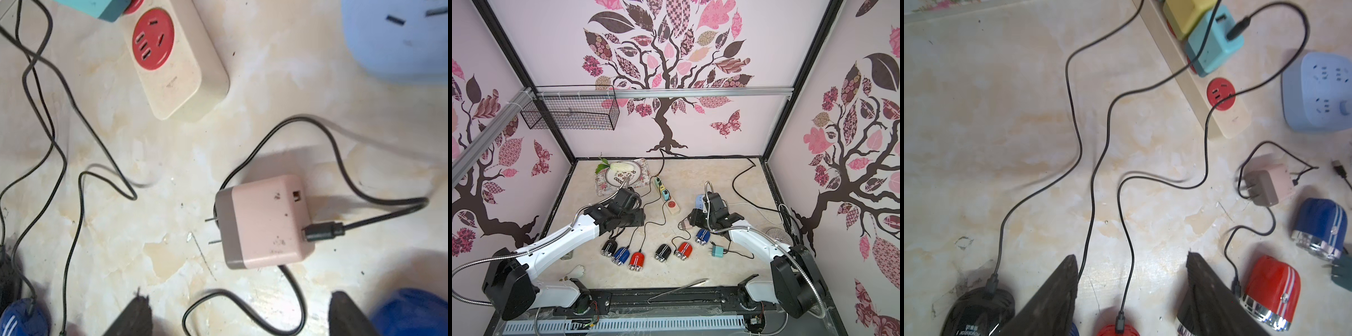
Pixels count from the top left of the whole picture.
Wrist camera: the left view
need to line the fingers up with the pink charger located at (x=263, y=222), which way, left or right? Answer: Right.
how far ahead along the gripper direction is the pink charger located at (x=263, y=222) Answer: 2.4 in.
